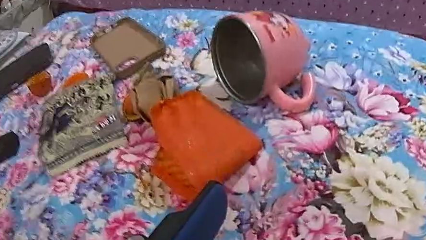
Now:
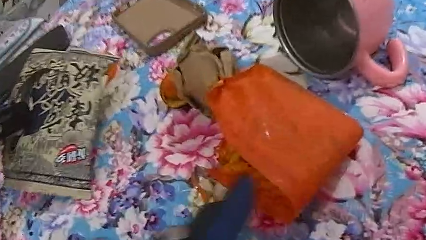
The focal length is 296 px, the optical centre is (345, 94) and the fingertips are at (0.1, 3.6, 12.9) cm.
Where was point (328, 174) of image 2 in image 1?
[232, 174]
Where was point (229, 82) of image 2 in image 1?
[168, 103]
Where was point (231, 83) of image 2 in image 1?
[170, 103]
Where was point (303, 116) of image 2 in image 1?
[219, 131]
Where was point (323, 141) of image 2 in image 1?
[230, 150]
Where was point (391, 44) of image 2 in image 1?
[304, 77]
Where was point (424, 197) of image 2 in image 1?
[302, 197]
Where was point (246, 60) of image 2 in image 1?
[189, 86]
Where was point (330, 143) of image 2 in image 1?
[235, 152]
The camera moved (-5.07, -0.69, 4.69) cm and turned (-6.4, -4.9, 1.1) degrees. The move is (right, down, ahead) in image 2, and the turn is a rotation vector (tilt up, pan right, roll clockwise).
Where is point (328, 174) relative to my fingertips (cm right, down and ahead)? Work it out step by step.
Match in image 1: (232, 174)
Lens distortion: too large to triangulate
Depth ≈ 13.8 cm
Right of the camera = (x − centre x) × depth / focal length = (328 − 345) × 13.8 / 296 = -0.8 cm
Down from the camera = (y − centre y) × depth / focal length = (174 − 94) × 13.8 / 296 = 3.7 cm
From the fingertips = (right, down, depth) − fingertips = (-0.8, 3.7, 13.8) − (0.1, 3.6, 12.9) = (-0.9, 0.1, 0.9) cm
Between the fingers? maybe
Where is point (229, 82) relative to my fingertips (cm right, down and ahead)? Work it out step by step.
Match in image 1: (168, 103)
Lens distortion: too large to triangulate
Depth ≈ 15.7 cm
Right of the camera ≈ -6.5 cm
Down from the camera ≈ -0.7 cm
From the fingertips = (right, down, depth) − fingertips = (-6.5, -0.7, 15.7) − (0.1, 3.6, 12.9) = (-6.6, -4.3, 2.8) cm
Between the fingers? no
